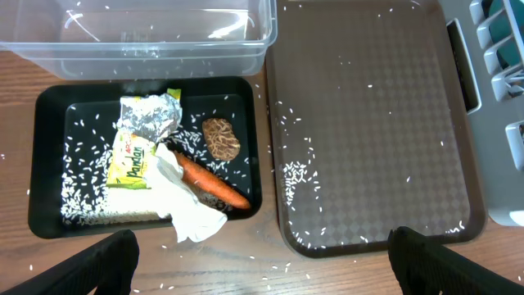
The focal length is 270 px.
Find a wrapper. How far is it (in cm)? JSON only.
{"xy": [143, 135], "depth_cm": 34.9}
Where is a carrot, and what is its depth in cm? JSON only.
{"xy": [213, 180], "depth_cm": 34.2}
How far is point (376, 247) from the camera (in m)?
0.363
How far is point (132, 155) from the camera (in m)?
0.341
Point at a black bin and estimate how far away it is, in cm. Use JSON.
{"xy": [36, 164], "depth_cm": 31.8}
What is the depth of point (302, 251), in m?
0.355
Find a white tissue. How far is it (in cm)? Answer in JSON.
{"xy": [184, 205], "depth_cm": 29.3}
